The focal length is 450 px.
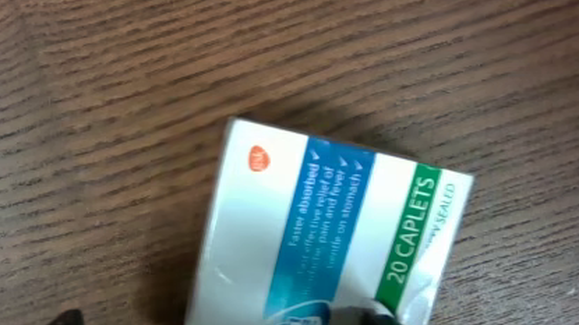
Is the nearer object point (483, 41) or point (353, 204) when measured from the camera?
point (353, 204)

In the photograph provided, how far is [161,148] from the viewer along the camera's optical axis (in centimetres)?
10.6

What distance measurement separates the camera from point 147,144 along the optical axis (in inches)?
4.15

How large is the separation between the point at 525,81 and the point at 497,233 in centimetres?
3.9

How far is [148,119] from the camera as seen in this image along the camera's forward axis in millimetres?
105

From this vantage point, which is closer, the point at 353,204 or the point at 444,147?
the point at 353,204

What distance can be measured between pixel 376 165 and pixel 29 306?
9.0cm

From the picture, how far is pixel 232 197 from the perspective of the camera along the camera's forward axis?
0.266ft

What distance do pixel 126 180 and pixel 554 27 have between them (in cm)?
11.2

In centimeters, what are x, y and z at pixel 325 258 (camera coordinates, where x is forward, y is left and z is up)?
(8.3, -0.6, -1.7)

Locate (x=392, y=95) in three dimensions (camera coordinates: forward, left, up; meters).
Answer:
(0.115, -0.025, 0.016)

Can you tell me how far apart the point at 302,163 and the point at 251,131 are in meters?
0.011

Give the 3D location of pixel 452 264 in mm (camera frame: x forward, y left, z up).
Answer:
(124, -42, -27)

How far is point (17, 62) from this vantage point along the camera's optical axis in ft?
0.322

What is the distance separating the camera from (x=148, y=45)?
102mm

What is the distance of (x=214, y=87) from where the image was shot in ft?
0.350

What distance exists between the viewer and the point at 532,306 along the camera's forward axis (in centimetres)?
12.9

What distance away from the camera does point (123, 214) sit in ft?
0.350

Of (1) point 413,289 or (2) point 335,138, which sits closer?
(1) point 413,289

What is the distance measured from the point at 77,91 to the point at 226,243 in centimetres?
5.3

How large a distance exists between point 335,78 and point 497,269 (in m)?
0.067
